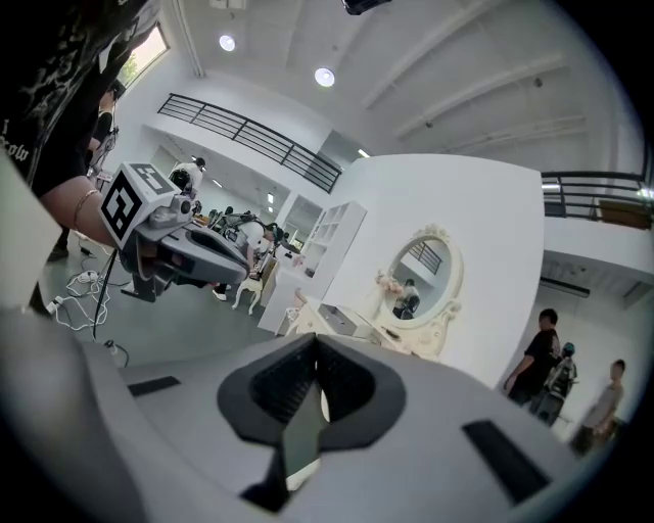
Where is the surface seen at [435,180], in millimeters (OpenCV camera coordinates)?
(942, -667, 1004)

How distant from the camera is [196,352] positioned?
2.989 feet

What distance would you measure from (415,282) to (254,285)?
1.734 metres

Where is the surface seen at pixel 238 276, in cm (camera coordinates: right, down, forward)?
(-9.7, 1.7, 17.0)

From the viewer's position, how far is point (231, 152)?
3.007 m

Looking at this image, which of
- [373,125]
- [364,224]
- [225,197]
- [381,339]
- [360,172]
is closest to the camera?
[381,339]

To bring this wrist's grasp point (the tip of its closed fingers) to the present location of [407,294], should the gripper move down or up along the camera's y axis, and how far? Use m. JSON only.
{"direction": "down", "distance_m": 0.168}

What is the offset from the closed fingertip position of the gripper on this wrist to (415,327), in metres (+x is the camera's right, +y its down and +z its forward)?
(0.529, 0.308, 0.628)

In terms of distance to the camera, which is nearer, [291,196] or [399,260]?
[399,260]

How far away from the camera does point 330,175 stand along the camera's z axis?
13.154 ft

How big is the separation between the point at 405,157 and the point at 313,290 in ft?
6.604

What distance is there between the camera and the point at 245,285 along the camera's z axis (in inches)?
71.13

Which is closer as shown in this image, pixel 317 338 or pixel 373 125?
pixel 317 338

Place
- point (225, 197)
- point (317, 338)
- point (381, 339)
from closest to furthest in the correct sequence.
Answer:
1. point (317, 338)
2. point (381, 339)
3. point (225, 197)

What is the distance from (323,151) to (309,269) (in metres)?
3.795

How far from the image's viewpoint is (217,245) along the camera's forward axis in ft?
0.602

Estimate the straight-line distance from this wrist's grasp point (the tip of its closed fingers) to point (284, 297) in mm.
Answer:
1731

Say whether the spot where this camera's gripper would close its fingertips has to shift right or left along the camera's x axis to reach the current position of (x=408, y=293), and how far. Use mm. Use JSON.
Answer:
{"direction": "right", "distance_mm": 592}

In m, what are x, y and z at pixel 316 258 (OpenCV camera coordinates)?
(-0.061, -0.040, 2.205)

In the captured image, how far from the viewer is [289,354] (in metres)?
0.078

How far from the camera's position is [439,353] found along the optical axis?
56.7cm

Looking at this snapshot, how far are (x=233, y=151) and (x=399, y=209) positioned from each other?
13.141ft

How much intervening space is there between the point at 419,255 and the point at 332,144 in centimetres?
467.3

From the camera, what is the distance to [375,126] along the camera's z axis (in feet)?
11.642

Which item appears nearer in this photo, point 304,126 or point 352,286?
point 352,286

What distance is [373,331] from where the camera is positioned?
850 mm

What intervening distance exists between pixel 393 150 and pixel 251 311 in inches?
219.58
